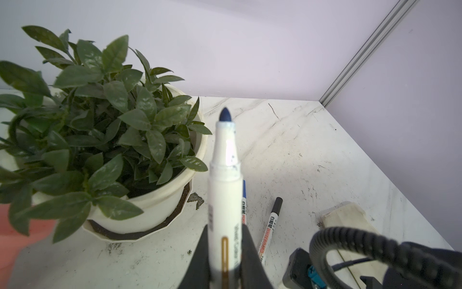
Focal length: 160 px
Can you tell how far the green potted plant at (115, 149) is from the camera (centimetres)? 15.2 cm
